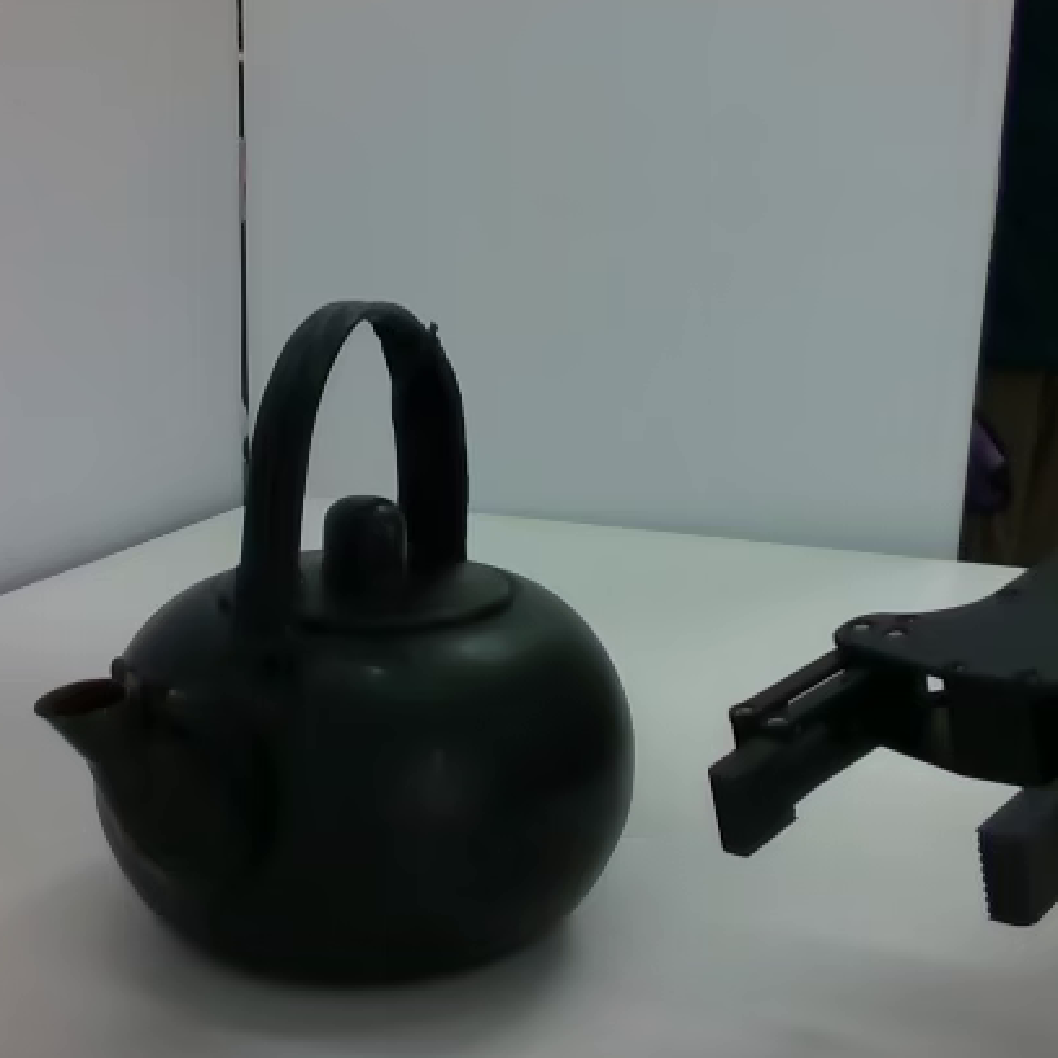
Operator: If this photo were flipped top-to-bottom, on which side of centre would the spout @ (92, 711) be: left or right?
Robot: left
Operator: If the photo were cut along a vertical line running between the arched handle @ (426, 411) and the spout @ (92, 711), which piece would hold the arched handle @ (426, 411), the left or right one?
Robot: right
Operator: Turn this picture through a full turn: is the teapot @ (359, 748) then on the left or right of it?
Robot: left
